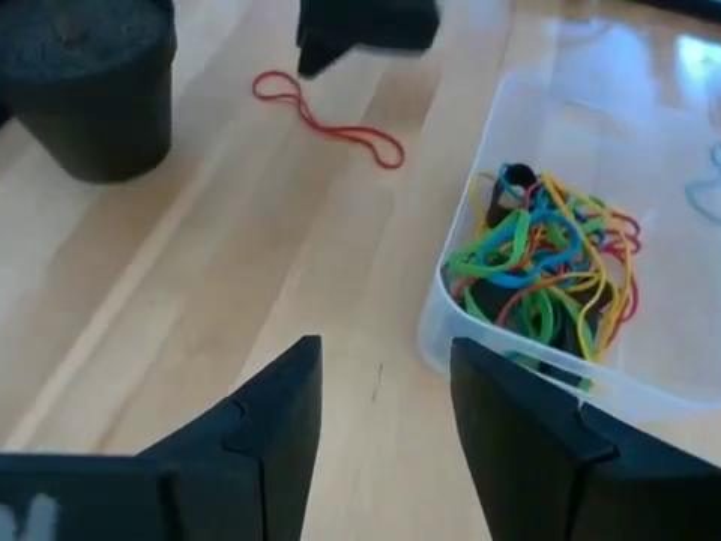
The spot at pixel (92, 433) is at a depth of 24.1 centimeters.
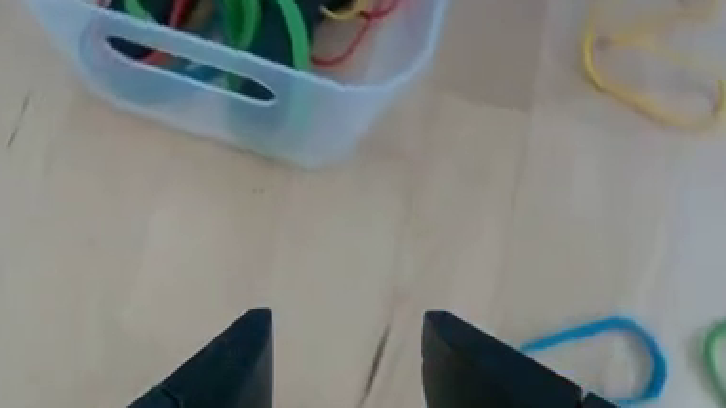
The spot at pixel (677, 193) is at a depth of 28.9 centimeters.
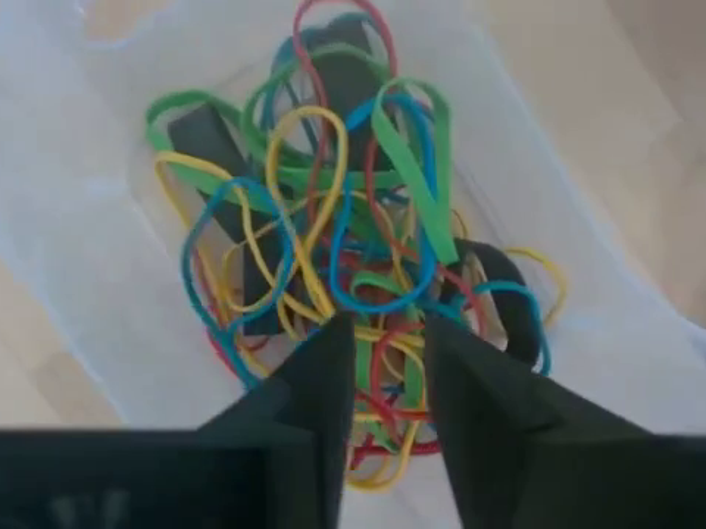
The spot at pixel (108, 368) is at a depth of 19.1 centimeters.
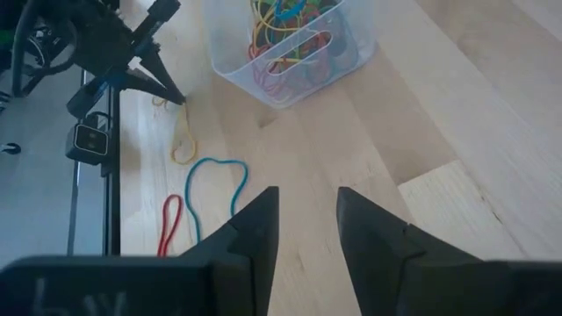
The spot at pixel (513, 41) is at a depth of 21.0 centimeters.
